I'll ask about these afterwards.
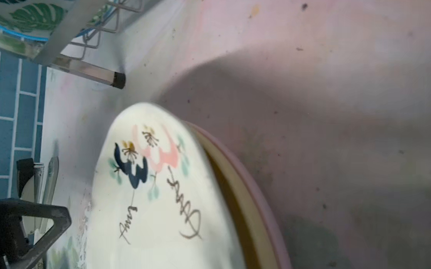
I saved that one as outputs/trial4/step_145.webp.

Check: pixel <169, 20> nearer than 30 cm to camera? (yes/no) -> yes
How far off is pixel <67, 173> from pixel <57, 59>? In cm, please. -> 23.2 cm
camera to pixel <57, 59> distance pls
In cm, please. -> 23.3 cm
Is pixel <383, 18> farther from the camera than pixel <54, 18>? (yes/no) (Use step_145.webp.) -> no
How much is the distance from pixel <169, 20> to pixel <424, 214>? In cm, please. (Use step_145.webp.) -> 21.3 cm
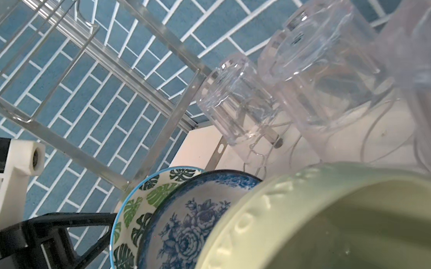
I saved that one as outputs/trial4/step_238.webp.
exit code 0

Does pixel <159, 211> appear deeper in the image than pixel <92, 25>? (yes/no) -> no
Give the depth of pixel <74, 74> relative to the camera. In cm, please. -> 64.7 cm
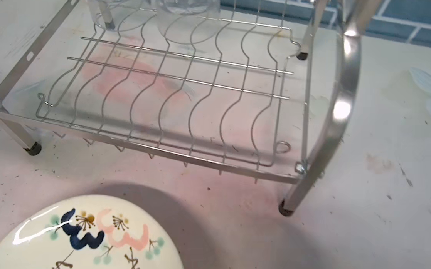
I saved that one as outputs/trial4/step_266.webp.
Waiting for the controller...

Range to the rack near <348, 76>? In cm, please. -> 18.2 cm
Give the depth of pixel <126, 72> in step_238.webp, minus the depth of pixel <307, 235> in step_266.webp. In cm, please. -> 42.0 cm
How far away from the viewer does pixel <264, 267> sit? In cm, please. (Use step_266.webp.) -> 25.1 cm
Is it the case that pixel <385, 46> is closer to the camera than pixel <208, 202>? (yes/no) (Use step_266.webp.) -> no
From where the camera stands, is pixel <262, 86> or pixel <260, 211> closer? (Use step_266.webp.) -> pixel <260, 211>
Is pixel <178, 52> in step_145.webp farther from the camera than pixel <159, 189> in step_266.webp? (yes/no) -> no
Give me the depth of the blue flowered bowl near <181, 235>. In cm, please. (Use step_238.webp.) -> 19.1 cm
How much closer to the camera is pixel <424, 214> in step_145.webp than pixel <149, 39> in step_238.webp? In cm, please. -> 44.0 cm
